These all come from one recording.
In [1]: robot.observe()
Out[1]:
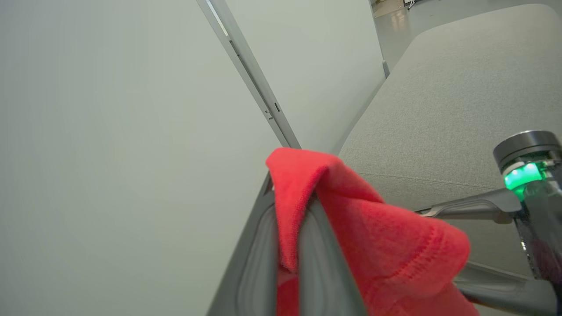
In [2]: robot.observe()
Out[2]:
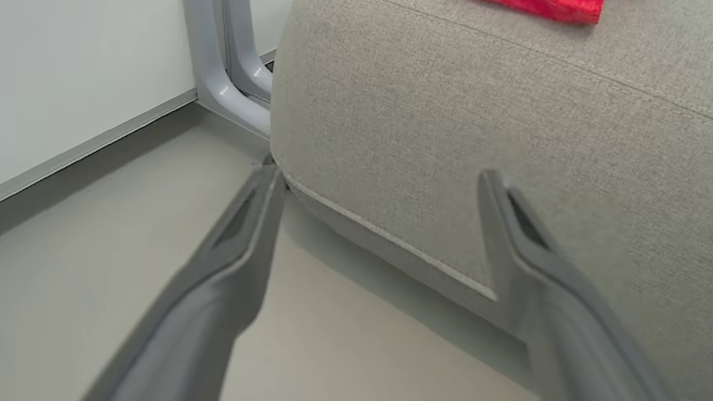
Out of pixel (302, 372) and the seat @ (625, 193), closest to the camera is the seat @ (625, 193).
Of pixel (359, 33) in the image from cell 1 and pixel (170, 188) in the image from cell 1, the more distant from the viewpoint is pixel (359, 33) in the image from cell 1.
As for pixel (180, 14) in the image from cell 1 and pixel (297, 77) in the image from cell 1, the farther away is pixel (297, 77) in the image from cell 1.
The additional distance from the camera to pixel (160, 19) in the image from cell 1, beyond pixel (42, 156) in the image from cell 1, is thirteen centimetres.
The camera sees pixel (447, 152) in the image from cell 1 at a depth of forty-four centimetres.
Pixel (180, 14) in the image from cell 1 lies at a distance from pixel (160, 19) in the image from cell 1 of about six centimetres.
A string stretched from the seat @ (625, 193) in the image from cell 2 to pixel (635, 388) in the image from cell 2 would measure thirty centimetres.
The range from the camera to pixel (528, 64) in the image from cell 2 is thirty-three centimetres.
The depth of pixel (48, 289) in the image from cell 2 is fifty-three centimetres.
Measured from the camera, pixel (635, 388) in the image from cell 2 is six centimetres away.
